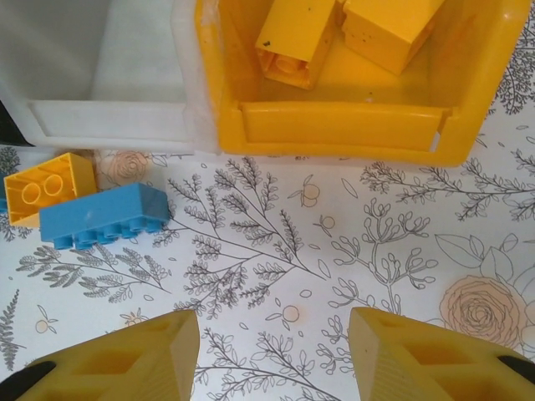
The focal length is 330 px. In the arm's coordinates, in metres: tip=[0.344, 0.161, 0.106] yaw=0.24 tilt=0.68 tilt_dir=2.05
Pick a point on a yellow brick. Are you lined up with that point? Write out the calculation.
Yellow brick: at (45, 188)
Spot straight below the gripper: (303, 298)
Gap right in the picture ≈ -0.152 m
Gap up in the picture ≈ 0.066 m
Picture right, in the arm's axes = (cos(yaw), sin(yaw)) = (cos(0.24), sin(0.24)) = (0.971, 0.238)
Picture up, in the arm's axes = (-sin(yaw), cos(yaw)) = (-0.238, 0.971)
Move = gap right × picture right + gap up × picture up = -0.152 × (0.971, 0.238) + 0.066 × (-0.238, 0.971) = (-0.163, 0.028) m
Target = tip + move = (0.344, 0.161) + (-0.163, 0.028) = (0.181, 0.189) m
Length of the move = √((-0.163)² + 0.028²) = 0.165 m
Lined up (within 0.02 m)? 0.165 ≥ 0.02, so no
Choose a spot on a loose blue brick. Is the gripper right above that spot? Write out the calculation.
Loose blue brick: at (104, 215)
Spot straight below the gripper: (303, 298)
Gap right in the picture ≈ -0.102 m
Gap up in the picture ≈ 0.046 m
Picture right, in the arm's axes = (cos(yaw), sin(yaw)) = (cos(0.24), sin(0.24)) = (0.971, 0.238)
Picture up, in the arm's axes = (-sin(yaw), cos(yaw)) = (-0.238, 0.971)
Move = gap right × picture right + gap up × picture up = -0.102 × (0.971, 0.238) + 0.046 × (-0.238, 0.971) = (-0.110, 0.020) m
Target = tip + move = (0.344, 0.161) + (-0.110, 0.020) = (0.234, 0.181) m
Length of the move = √((-0.110)² + 0.020²) = 0.112 m
Lined up (within 0.02 m)? 0.112 ≥ 0.02, so no
